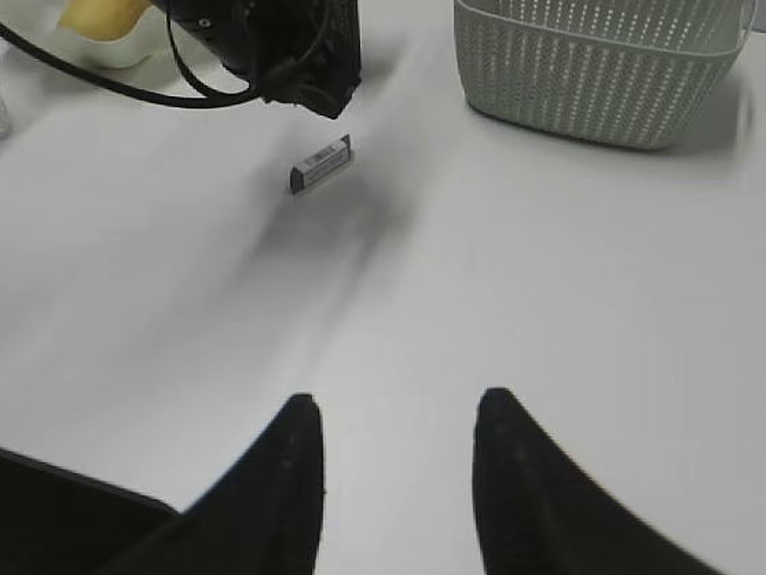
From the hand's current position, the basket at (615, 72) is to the right.
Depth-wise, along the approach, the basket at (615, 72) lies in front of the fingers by 37.2 cm.
